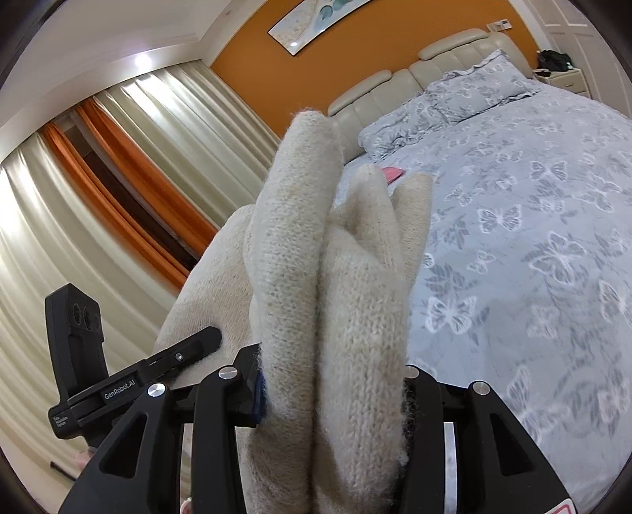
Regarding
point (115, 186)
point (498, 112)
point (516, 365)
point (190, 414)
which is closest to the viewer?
point (190, 414)

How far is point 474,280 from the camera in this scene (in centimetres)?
44.5

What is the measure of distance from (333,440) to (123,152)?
1.839 m

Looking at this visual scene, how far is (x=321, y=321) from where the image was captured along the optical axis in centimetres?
7.7

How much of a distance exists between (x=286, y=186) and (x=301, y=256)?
26 millimetres

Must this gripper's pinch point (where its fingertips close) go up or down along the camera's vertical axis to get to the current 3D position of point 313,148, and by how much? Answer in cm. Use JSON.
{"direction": "up", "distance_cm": 8.3}

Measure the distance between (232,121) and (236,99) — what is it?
0.397 metres

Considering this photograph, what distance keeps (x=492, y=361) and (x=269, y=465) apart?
15.82 inches

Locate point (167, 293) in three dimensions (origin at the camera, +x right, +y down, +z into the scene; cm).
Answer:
(-84.0, 15.5, 117.5)

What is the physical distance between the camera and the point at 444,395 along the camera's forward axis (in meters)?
0.068

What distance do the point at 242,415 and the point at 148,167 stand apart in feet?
5.640

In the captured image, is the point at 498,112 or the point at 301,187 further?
the point at 498,112

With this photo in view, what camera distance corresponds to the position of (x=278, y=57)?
1612 millimetres

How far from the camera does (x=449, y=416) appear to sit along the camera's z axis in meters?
0.062

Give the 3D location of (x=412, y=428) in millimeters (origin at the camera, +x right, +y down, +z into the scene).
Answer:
(27, 46, 55)

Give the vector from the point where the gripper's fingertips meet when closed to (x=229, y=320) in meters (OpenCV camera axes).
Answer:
(-0.064, 0.002, 0.035)

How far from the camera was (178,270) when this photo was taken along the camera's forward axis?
1221mm

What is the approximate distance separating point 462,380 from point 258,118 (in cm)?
268.2

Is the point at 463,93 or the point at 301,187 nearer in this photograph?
the point at 301,187

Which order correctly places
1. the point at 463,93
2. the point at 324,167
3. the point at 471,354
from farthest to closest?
the point at 463,93, the point at 471,354, the point at 324,167

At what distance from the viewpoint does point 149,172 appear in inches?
48.26

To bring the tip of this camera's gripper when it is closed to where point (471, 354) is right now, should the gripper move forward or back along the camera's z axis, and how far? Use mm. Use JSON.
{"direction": "forward", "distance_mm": 219}

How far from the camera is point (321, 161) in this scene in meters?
0.089

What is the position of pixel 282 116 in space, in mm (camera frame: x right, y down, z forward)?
(-355, -1502, 2108)

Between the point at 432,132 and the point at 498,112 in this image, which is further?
the point at 432,132

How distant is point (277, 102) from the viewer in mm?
2006

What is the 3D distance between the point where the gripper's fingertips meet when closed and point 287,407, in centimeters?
6.0
